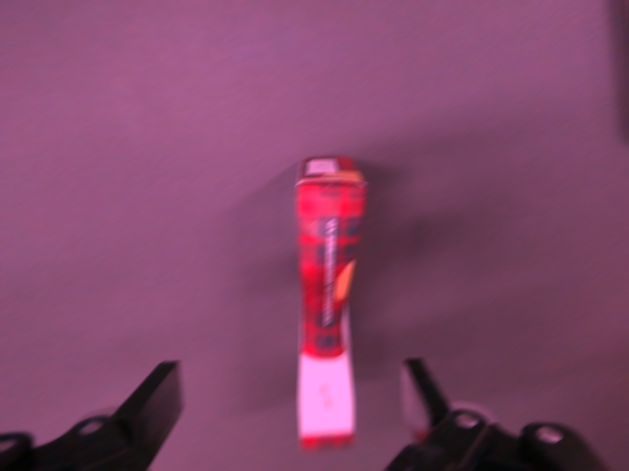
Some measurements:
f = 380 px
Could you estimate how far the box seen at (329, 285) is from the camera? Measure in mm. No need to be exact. 236
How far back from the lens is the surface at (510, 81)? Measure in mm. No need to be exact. 300
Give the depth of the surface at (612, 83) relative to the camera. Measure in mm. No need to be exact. 305
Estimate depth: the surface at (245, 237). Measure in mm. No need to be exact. 332
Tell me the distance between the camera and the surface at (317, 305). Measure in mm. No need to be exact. 245
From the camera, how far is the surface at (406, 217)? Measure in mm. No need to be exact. 334
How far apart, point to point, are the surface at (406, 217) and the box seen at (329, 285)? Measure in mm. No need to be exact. 129
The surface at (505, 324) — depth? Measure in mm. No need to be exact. 376
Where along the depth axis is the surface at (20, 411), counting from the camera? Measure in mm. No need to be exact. 382
